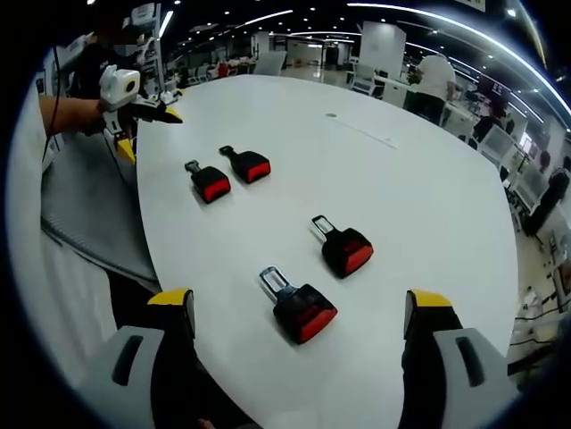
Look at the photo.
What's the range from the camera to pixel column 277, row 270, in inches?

~9.0 inches

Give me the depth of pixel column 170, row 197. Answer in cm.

~31.1 centimeters

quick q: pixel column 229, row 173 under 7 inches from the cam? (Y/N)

N

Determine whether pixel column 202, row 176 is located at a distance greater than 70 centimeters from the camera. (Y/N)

N

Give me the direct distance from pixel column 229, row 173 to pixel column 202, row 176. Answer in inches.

~2.7 inches

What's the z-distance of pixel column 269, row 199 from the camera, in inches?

~12.5 inches

